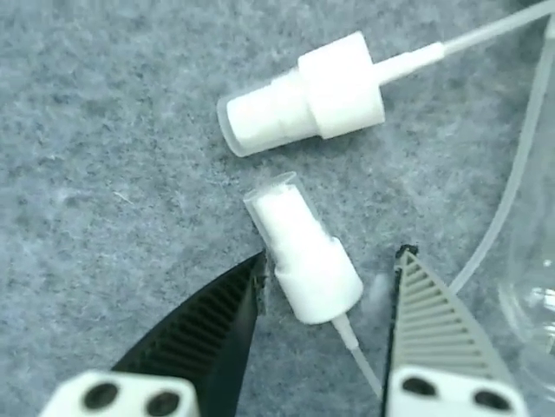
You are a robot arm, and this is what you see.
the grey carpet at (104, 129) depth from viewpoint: 11.9 centimeters
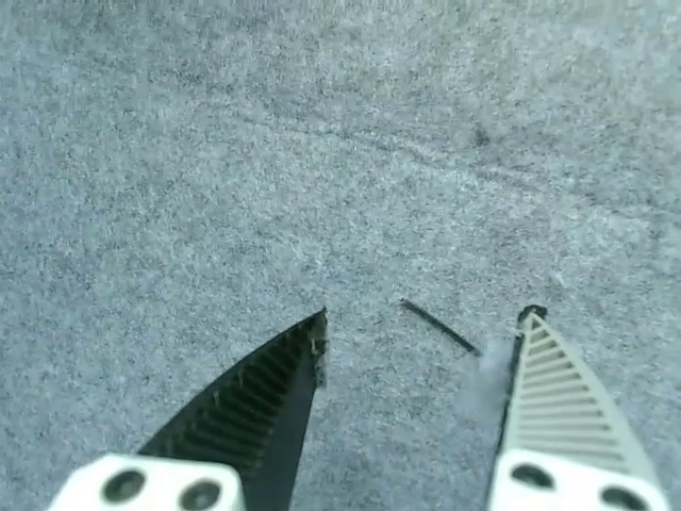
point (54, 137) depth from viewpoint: 24.1 centimeters
